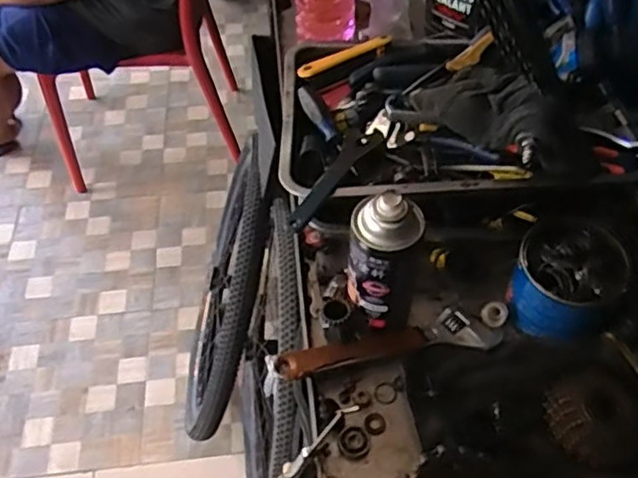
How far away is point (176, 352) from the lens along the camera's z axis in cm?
162.3

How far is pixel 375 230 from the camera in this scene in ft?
1.780

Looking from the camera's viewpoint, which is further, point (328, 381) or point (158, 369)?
point (158, 369)

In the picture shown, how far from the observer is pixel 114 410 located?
1.530 meters

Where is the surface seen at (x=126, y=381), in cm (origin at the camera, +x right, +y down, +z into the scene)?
(-46.6, 34.6, 158.5)

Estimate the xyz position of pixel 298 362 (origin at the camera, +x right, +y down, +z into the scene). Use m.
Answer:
(-0.019, 0.116, 0.606)

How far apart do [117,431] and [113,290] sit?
407 millimetres

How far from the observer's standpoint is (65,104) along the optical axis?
7.274 feet

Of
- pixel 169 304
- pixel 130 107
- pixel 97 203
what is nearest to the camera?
pixel 169 304

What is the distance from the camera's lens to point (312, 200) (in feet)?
2.054

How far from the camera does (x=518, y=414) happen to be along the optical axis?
23.66 inches

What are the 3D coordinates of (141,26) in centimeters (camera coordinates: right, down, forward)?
(-42.7, -51.4, 155.7)

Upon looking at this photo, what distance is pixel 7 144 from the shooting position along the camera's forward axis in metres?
2.054

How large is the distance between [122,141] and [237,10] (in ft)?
2.849

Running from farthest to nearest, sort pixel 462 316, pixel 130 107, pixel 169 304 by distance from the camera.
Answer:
pixel 130 107
pixel 169 304
pixel 462 316

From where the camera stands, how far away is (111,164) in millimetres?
2029

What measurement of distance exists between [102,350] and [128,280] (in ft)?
0.733

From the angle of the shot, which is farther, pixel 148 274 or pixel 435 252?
pixel 148 274

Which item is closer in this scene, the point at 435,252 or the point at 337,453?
the point at 337,453

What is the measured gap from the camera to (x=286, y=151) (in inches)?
27.55

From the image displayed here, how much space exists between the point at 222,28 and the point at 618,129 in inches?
81.48

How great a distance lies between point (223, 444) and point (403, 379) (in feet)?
3.095

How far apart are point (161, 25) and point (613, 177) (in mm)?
1234
